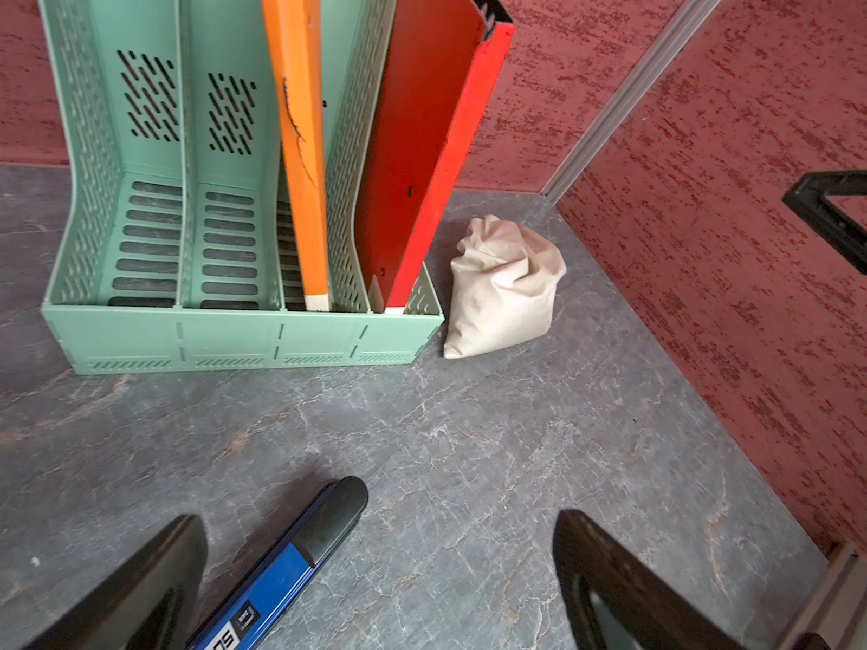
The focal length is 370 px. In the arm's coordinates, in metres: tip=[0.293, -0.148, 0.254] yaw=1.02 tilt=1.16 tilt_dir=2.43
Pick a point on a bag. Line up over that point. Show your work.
Bag: at (501, 286)
Spot straight below the gripper: (277, 589)
Gap right in the picture ≈ 0.203 m
Gap up in the picture ≈ 0.273 m
Picture right, in the arm's axes = (cos(yaw), sin(yaw)) = (cos(1.02), sin(1.02)) = (0.523, 0.852)
Picture up, in the arm's axes = (-sin(yaw), cos(yaw)) = (-0.852, 0.523)
Move = gap right · picture right + gap up · picture up = 0.203 · (0.523, 0.852) + 0.273 · (-0.852, 0.523) = (-0.126, 0.316) m
Target = tip + move = (0.293, -0.148) + (-0.126, 0.316) = (0.167, 0.168) m
Length of the move = √((-0.126)² + 0.316²) = 0.340 m
Lined up to begin with (within 0.02 m)? 0.340 ≥ 0.02, so no
